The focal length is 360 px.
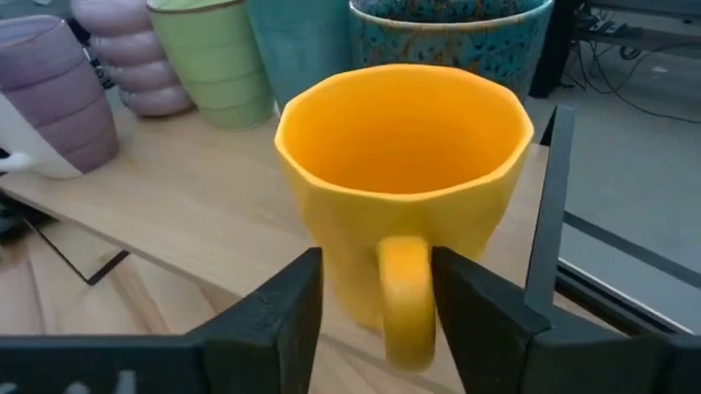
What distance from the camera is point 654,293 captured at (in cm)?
120.7

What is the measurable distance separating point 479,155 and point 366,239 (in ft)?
0.215

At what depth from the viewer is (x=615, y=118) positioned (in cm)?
196.8

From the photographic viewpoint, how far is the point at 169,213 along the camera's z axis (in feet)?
0.801

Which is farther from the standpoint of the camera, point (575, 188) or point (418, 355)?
point (575, 188)

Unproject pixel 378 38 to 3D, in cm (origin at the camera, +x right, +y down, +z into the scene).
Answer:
(1.4, -7.3, 16.1)

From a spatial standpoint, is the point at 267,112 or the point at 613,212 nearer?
the point at 267,112

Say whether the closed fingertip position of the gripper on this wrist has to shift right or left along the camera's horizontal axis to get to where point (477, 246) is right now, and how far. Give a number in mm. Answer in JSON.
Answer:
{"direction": "right", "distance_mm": 35}

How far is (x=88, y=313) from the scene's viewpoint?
36.2cm

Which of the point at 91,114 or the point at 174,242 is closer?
the point at 174,242

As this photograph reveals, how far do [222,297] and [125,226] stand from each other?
0.317 feet

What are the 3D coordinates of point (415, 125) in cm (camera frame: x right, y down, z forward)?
(3.1, -3.3, 16.1)

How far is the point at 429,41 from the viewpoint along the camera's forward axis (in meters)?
0.149

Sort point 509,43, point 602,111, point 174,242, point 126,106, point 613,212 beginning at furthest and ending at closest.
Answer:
point 602,111 → point 613,212 → point 126,106 → point 174,242 → point 509,43

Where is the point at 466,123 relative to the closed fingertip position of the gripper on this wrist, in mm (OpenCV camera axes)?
(38, -50, 37)

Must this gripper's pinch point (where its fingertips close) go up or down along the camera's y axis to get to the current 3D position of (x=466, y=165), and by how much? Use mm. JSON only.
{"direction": "up", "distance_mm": 33}

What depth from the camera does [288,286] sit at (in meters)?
0.076

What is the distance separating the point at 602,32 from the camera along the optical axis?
218.3cm

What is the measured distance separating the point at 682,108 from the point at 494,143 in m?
2.646

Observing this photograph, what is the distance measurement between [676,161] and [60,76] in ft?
7.452

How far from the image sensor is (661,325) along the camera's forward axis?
0.944ft

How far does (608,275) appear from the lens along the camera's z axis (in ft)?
4.175

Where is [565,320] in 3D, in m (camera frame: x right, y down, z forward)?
(0.038, 0.021, 0.062)

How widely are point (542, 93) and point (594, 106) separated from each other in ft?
0.969

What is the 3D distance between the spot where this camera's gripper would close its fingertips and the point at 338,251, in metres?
0.020

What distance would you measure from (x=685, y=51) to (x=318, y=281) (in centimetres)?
293.6

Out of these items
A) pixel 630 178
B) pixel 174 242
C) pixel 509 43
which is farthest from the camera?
pixel 630 178
